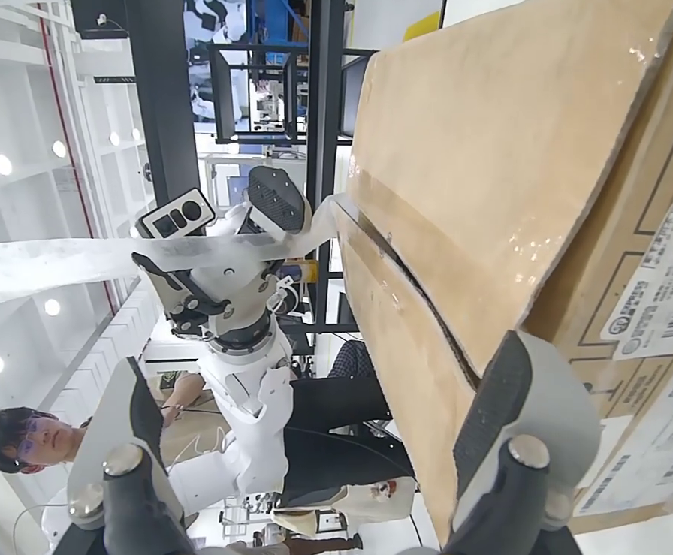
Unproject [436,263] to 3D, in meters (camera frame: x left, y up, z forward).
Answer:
(-0.043, 0.003, 0.159)

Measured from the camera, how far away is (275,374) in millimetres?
410

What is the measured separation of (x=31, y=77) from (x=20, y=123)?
67.6 cm

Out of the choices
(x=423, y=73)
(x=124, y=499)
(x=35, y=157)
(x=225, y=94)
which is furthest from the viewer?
(x=35, y=157)

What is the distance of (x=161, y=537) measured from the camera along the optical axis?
0.193ft

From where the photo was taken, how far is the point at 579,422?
72 mm

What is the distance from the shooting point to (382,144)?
0.244 metres

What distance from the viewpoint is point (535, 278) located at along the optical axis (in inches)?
4.33

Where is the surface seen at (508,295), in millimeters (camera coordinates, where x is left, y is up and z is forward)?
(-55, -7, 116)

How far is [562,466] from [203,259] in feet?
0.842

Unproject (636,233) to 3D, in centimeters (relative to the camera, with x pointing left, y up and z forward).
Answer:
(-8.6, 1.3, 10.2)

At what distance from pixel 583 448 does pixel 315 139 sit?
96.0 cm

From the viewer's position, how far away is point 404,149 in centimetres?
21.0

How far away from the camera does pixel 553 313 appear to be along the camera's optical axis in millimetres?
116

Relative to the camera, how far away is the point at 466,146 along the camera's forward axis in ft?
0.494

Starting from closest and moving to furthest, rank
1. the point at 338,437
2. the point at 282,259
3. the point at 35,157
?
the point at 282,259, the point at 338,437, the point at 35,157

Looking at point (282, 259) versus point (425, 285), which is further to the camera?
point (282, 259)

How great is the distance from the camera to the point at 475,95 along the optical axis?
0.148m

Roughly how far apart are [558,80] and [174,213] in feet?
1.036

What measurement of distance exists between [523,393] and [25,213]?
6453 millimetres

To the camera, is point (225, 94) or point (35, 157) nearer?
point (225, 94)

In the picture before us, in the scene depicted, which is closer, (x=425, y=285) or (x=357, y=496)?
(x=425, y=285)

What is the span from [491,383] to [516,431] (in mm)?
16
